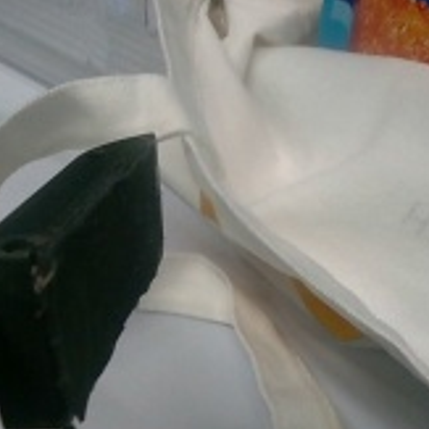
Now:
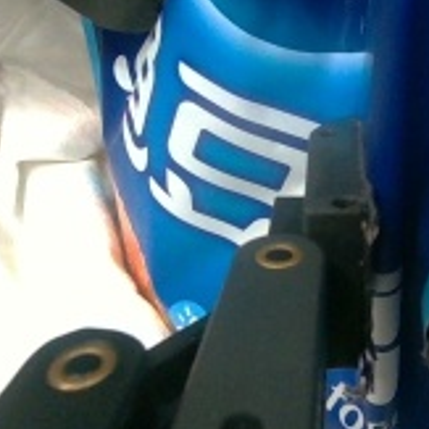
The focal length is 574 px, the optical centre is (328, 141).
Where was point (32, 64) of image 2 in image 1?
out of view
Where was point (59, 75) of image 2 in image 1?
out of view
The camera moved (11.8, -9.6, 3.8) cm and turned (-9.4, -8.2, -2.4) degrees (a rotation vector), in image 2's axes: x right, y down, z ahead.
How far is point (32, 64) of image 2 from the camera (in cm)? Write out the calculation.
In image 1: out of view, so can't triangulate
Estimated depth ≈ 22.5 cm
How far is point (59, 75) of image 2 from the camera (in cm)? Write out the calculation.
In image 1: out of view, so can't triangulate
Estimated depth ≈ 22.9 cm
